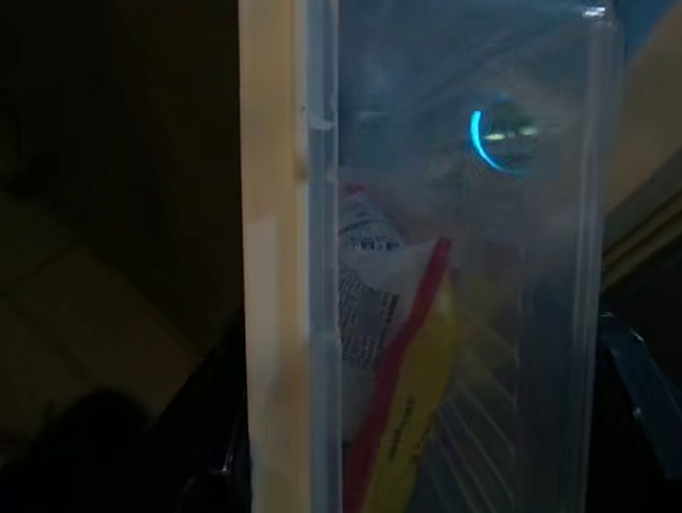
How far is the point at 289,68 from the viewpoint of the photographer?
0.205 feet

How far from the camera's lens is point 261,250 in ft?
0.216

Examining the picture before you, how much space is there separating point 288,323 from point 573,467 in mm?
45

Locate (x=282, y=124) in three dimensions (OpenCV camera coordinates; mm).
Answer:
(-6, -14, 63)

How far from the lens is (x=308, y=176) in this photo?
0.205 feet

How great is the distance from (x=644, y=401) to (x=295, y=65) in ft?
0.188

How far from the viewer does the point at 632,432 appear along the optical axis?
67 mm

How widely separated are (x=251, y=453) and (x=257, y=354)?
1.1 centimetres

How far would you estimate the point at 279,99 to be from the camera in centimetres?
6.3

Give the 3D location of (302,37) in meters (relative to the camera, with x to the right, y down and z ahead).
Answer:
(-0.004, -0.023, 0.061)

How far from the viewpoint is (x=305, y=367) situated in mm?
66

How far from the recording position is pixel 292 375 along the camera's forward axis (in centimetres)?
6.6

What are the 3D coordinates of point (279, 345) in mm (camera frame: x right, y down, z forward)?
(-7, 10, 66)

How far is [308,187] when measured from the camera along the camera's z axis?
62 millimetres

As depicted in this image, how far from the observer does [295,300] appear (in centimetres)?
6.5
